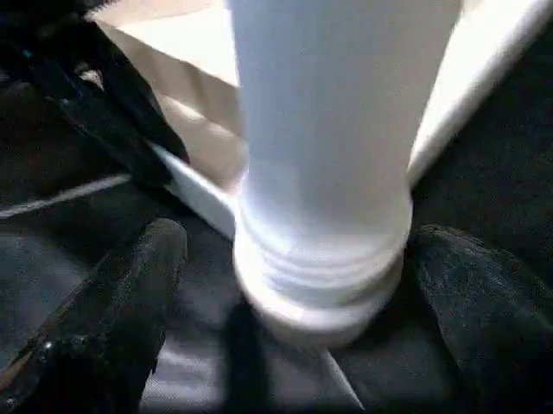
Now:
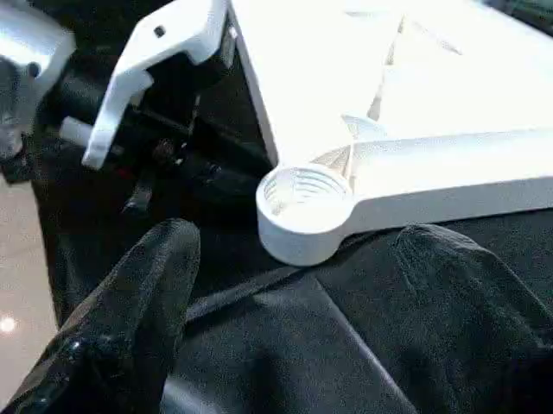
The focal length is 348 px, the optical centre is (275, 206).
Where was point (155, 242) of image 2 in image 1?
on the gripper
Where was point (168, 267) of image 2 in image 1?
on the gripper
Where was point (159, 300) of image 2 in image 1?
on the gripper
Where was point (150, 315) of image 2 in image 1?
on the gripper
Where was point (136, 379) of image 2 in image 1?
on the gripper
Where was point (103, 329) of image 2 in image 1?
on the gripper
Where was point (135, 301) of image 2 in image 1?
on the gripper
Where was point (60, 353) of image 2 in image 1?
on the gripper
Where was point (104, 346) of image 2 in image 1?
on the gripper
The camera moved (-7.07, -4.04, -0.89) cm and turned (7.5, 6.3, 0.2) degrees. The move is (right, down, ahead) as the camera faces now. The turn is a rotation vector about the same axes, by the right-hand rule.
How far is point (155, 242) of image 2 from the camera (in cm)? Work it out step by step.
In image 1: it moves with the camera, so can't triangulate
Depth ≈ 7.5 cm
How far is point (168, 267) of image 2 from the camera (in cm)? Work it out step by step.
In image 1: it moves with the camera, so can't triangulate
Depth ≈ 7.1 cm
